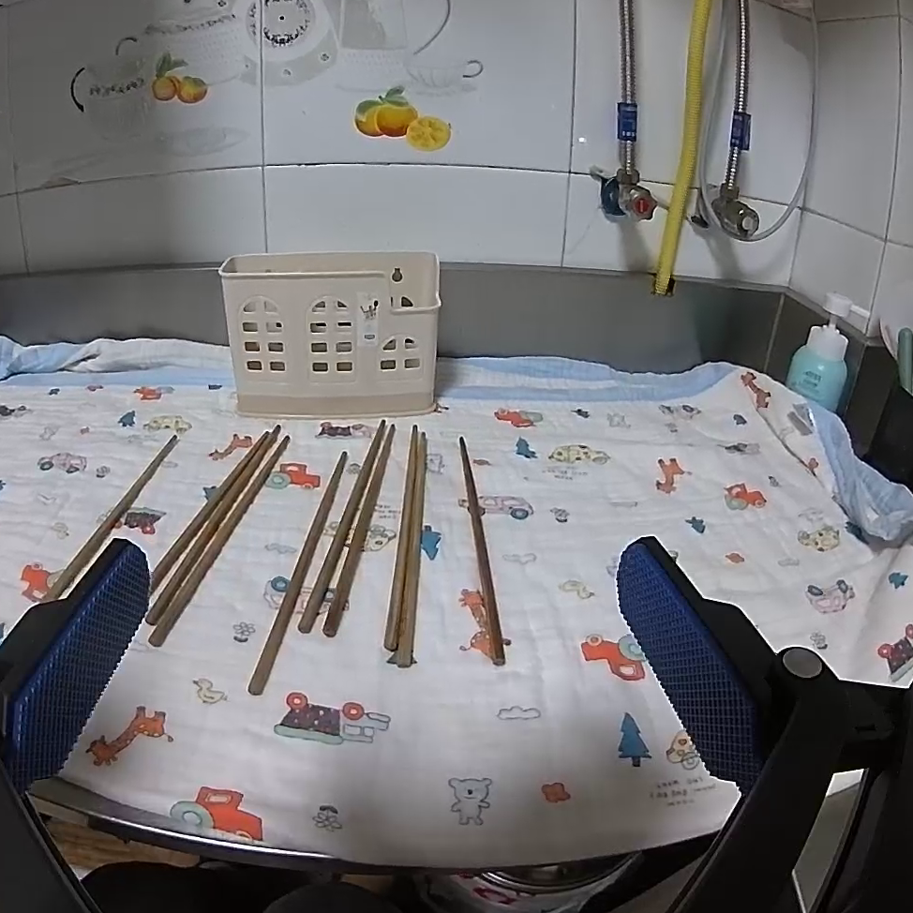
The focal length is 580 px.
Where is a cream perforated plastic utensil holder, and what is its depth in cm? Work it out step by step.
Position in the image: (330, 334)
Endpoints: (229, 337), (436, 332)
Span in pixels = √((436 - 229)² + (337 - 332)²) = 207 px
Actual span ≈ 18.7 cm
Distance = focal length · actual span / span in pixels = 580 · 18.7 / 207 = 52.4 cm
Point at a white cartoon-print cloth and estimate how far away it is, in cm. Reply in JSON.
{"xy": [460, 761], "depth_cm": 23.9}
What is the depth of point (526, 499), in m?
0.431
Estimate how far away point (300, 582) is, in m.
0.353
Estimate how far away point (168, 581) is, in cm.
35.2
